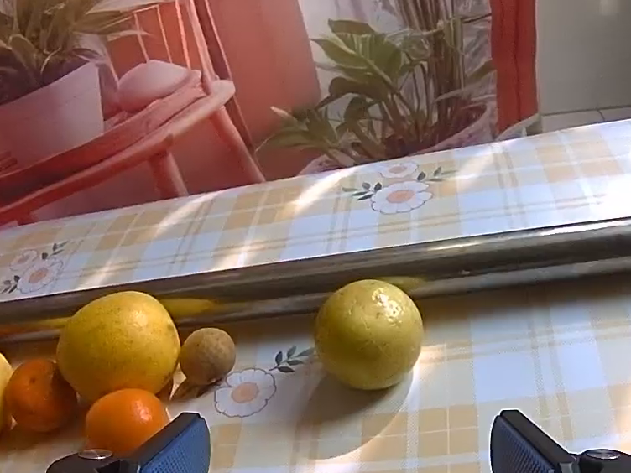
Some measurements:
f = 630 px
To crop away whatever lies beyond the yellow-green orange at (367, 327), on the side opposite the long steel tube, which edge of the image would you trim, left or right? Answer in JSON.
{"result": "left"}
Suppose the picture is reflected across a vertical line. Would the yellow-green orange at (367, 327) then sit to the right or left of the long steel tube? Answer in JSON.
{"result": "right"}
